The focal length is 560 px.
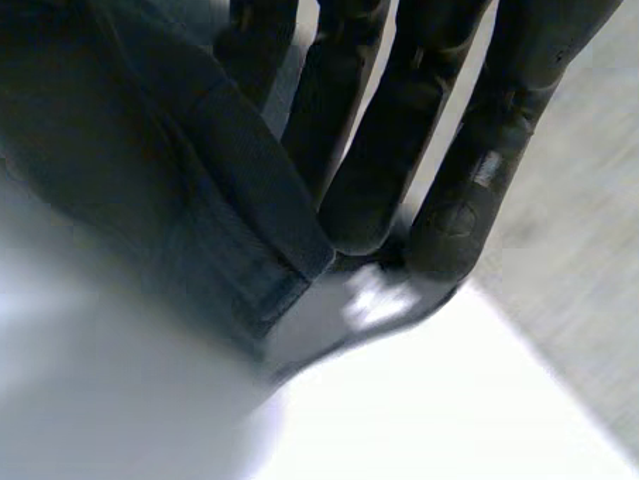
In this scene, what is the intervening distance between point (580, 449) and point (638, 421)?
0.11m

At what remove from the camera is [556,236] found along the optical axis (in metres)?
0.54

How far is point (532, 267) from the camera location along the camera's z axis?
0.55 metres

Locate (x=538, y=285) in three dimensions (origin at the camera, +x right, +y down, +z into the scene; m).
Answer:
(0.210, 0.045, 0.553)

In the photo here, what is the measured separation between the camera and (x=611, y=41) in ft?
1.68

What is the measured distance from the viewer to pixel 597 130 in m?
0.52

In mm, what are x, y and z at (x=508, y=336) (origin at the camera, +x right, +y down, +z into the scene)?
(176, 91, 533)

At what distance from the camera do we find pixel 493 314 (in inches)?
21.50

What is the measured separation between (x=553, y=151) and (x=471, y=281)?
14.5cm

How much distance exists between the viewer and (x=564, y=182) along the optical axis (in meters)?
0.54

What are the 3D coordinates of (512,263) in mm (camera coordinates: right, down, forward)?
(188, 23, 562)

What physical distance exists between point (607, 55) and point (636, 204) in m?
0.13

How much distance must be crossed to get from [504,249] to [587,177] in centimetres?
9.7

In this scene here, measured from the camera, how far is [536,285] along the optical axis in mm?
554

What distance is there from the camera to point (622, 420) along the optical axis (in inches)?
20.82

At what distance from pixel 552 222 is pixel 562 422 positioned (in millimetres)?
185

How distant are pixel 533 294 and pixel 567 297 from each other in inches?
1.16

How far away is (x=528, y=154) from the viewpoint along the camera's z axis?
54.9 cm
